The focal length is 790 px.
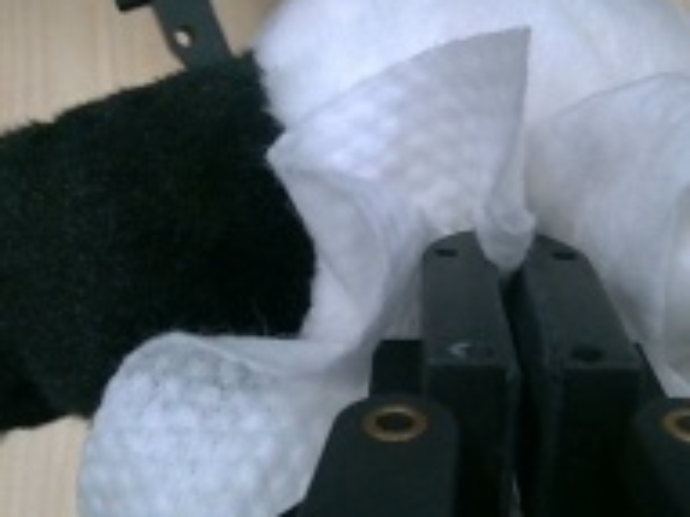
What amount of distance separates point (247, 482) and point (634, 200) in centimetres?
6.1

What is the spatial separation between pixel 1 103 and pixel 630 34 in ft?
0.69

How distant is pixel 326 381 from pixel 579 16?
7.0 cm

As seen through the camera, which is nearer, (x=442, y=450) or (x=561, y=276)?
(x=442, y=450)

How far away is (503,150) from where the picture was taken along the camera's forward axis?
4.39 inches

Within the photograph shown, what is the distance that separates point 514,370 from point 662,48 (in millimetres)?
77

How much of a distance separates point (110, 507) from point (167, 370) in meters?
0.02

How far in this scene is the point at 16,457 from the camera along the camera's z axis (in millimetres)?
224

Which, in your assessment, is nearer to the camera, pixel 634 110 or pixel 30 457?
pixel 634 110

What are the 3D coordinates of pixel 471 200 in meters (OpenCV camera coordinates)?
(0.019, -0.009, 0.117)

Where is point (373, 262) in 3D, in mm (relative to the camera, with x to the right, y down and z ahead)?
(4, 0, 112)

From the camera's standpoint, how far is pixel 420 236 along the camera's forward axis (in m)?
0.12

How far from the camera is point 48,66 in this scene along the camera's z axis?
0.27 m

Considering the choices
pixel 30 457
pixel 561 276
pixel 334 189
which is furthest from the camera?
pixel 30 457

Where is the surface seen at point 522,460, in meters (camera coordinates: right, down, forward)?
(0.019, 0.022, 0.084)

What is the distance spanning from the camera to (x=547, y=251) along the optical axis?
0.10m

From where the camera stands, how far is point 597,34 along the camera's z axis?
0.399 ft

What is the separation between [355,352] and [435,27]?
0.177 feet

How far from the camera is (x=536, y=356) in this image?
0.265ft

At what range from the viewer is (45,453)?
22.4cm

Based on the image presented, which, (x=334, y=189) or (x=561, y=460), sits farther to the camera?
(x=334, y=189)

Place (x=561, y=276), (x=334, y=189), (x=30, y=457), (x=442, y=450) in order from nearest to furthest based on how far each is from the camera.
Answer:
(x=442, y=450) → (x=561, y=276) → (x=334, y=189) → (x=30, y=457)

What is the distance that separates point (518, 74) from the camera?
0.11m
